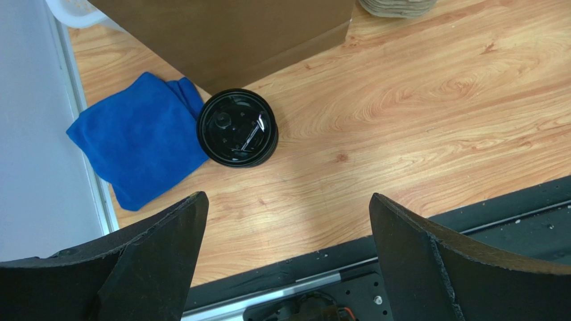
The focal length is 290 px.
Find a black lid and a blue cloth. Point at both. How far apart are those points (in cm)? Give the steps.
Black lid: at (237, 127), depth ≈ 34.4 cm
Blue cloth: at (134, 132), depth ≈ 39.7 cm
Gap across the image ≈ 15.2 cm
Depth gap = 39.7 - 34.4 = 5.3 cm
Distance = √(gap across the image² + depth gap²) = √(15.2² + 5.3²) = 16.1 cm
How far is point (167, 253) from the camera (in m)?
0.101
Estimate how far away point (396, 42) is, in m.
0.421
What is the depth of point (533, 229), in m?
0.397
